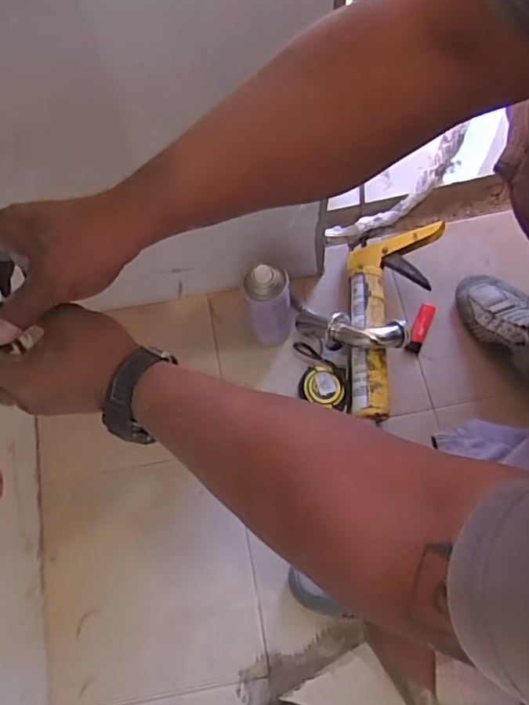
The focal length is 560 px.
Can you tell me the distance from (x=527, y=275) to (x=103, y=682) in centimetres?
88.8

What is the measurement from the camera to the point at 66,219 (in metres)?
0.381

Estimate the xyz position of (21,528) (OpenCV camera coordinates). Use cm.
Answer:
(-31.2, 22.7, 72.1)

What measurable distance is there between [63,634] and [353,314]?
61.0 cm

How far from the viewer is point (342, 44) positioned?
1.119 feet

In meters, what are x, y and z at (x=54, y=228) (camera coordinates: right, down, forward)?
(-0.142, -0.084, 0.381)

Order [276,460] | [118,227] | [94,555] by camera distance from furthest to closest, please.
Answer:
1. [94,555]
2. [118,227]
3. [276,460]

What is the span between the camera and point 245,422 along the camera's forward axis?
0.340 m

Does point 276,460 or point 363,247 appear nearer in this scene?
point 276,460

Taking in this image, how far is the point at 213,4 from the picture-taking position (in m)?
0.482

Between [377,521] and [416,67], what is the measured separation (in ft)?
0.856

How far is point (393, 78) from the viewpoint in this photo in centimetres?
34.1

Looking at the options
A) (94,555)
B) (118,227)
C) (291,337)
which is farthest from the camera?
(291,337)

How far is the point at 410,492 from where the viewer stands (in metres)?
0.281

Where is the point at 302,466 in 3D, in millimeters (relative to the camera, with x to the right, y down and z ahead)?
(21, 62, 307)

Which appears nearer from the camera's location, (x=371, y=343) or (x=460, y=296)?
(x=371, y=343)

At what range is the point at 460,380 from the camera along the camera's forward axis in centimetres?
86.7

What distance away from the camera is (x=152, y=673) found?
74.2cm

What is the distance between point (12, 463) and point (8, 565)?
0.125 meters

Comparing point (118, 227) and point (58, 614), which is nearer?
point (118, 227)

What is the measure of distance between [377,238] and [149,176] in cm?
61.4

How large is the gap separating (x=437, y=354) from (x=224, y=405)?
607 millimetres

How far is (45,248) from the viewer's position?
1.262 feet
